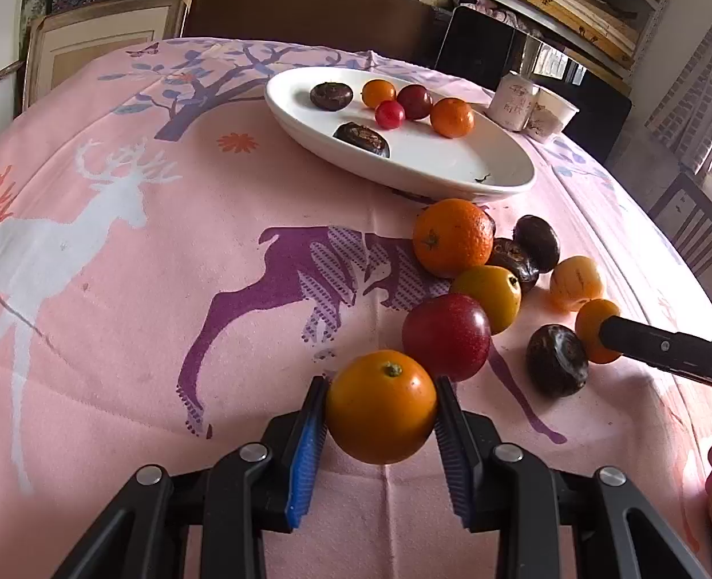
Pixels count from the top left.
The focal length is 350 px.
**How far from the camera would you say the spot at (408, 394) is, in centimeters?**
~9.6 centimeters

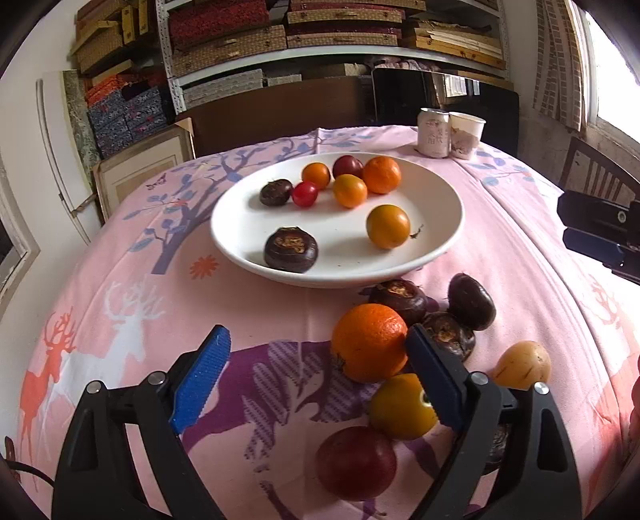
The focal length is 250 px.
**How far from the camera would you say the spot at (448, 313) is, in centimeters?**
~13.9 centimeters

